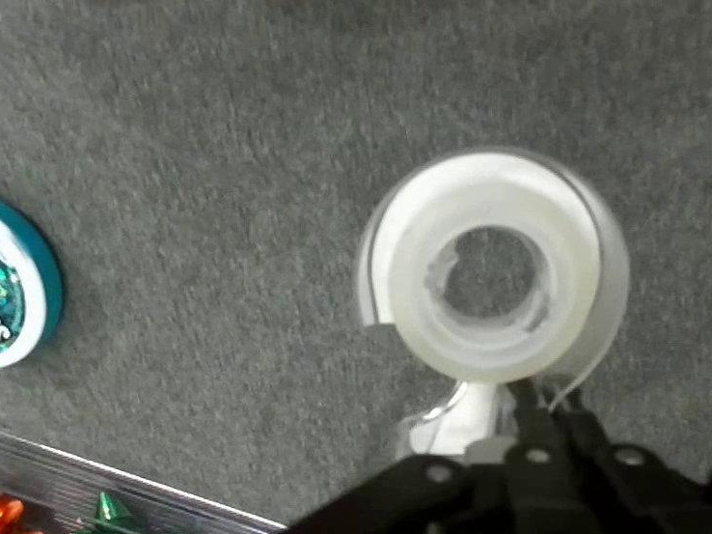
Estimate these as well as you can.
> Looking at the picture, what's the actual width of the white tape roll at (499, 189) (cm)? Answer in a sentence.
To grasp the white tape roll at (499, 189), the gripper must open about 6.3 centimetres.
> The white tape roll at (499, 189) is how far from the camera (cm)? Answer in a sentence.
From the viewpoint of this photo, the white tape roll at (499, 189) is 15.3 centimetres away.
